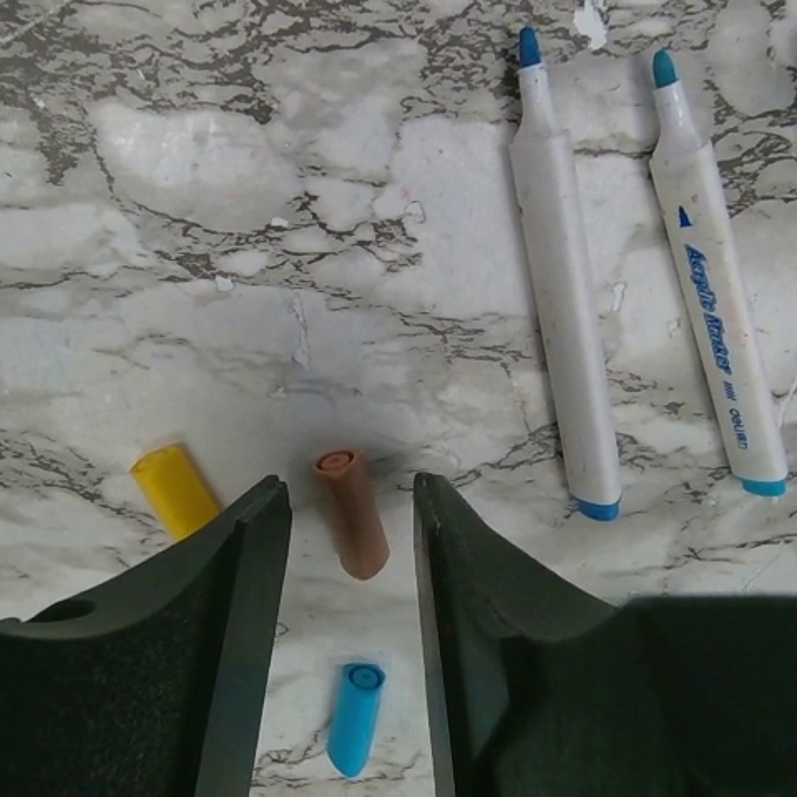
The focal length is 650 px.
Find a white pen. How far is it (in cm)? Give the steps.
Location: (543, 150)
Endpoints: (532, 279), (588, 271)
Size in the image = √((588 - 532)² + (279 - 271)²) = 57 px
Physical size ≈ 1.2 cm
Distance = focal length × physical size / size in the image = 650 × 1.2 / 57 = 13.7 cm
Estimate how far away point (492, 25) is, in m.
0.127
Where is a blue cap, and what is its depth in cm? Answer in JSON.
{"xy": [354, 718], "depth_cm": 17.9}
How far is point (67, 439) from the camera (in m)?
0.147
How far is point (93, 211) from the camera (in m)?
0.131
